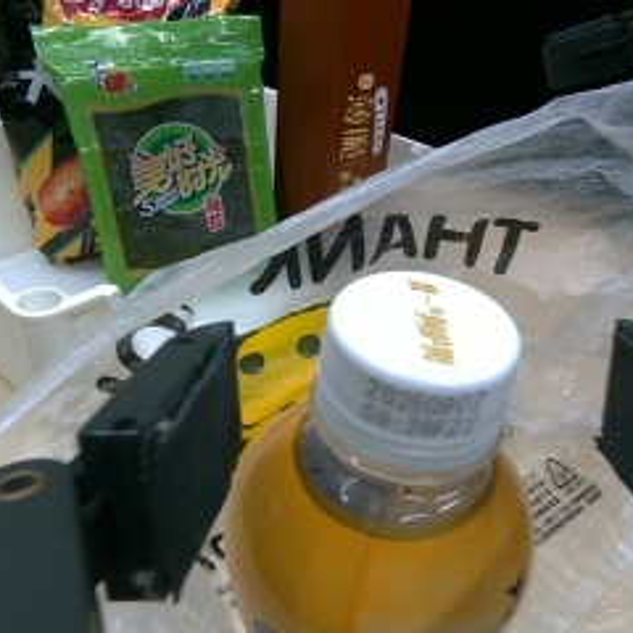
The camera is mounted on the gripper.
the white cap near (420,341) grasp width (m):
0.028
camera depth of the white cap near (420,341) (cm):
8.2
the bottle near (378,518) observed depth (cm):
8.9
